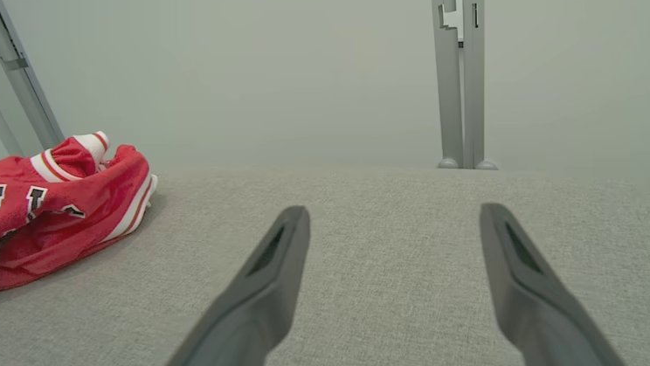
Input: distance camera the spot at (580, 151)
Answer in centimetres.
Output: 65.6 cm
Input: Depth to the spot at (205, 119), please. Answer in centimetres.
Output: 97.0 cm
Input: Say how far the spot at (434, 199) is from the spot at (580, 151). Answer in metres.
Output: 0.414 m
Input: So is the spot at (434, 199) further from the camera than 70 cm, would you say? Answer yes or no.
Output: no
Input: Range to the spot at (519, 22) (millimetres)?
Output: 612 mm
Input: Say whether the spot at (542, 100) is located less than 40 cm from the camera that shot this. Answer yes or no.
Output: no
